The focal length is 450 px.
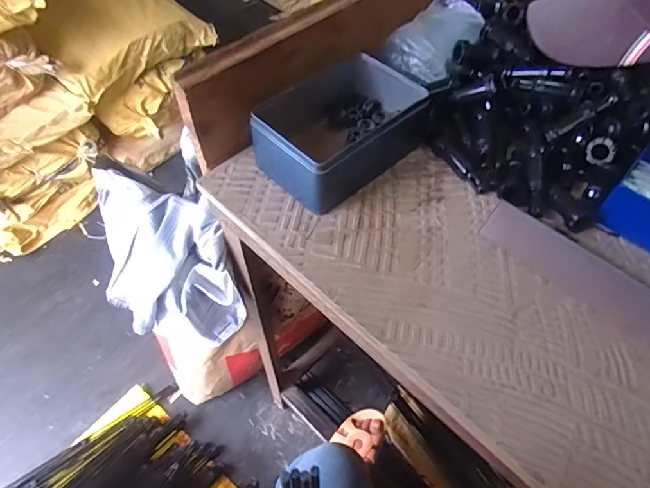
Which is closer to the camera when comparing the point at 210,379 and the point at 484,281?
the point at 484,281

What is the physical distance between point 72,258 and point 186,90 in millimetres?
1096

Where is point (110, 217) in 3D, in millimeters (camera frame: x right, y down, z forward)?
(-290, -35, 601)

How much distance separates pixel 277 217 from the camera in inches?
15.86

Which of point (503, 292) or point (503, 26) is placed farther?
point (503, 26)

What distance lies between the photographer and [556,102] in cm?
44.9

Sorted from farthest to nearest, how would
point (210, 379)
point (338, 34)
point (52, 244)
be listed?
point (52, 244)
point (210, 379)
point (338, 34)

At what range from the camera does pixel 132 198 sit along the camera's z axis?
57.5 cm

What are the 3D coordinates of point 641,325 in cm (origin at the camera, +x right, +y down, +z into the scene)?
(24.6, 6.3, 34.6)

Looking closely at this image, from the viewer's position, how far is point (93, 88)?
44.73 inches

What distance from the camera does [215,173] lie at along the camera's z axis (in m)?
0.430

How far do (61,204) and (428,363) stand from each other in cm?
130.6

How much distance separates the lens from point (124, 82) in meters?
1.207

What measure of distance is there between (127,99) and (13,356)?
73.3cm

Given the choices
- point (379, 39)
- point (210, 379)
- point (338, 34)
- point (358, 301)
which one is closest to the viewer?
point (358, 301)

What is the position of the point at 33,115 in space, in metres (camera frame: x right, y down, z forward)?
(-0.718, -0.317, 1.097)

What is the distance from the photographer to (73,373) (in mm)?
1103

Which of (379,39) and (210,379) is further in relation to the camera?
(210,379)

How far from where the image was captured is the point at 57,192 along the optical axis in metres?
1.271

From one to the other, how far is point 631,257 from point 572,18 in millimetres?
239

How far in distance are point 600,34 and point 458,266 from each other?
26.5cm

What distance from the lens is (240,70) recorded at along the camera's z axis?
39.5 cm

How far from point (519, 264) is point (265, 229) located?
22.1 centimetres
